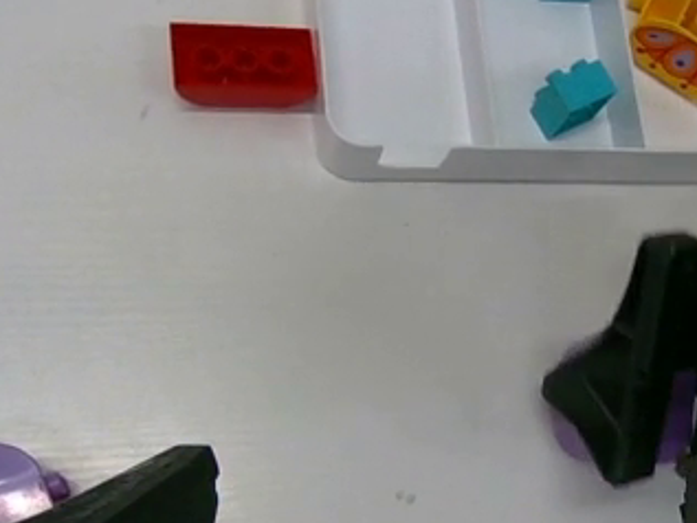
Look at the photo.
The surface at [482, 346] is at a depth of 16.3 in.
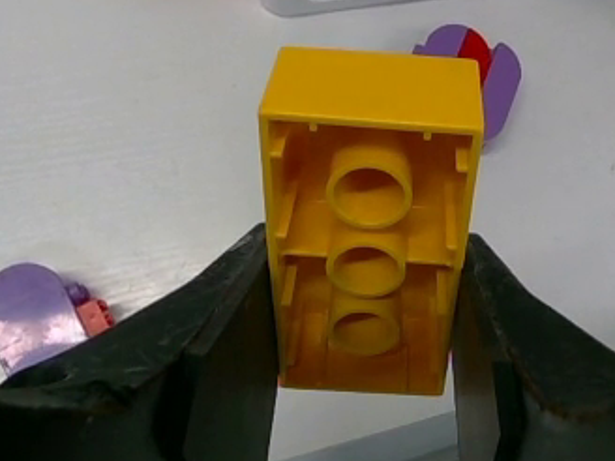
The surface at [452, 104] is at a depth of 4.3 in.
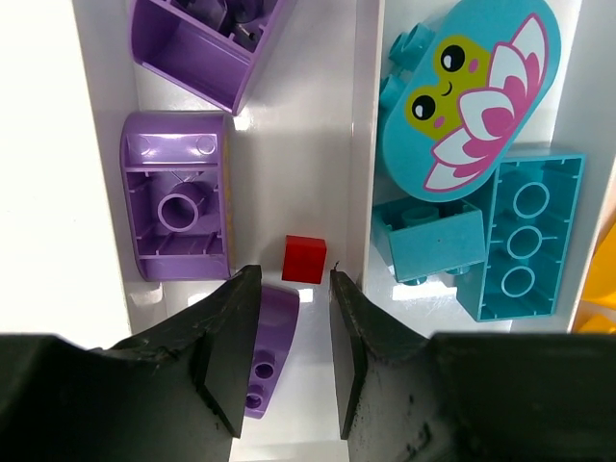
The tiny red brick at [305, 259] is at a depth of 5.9 in.
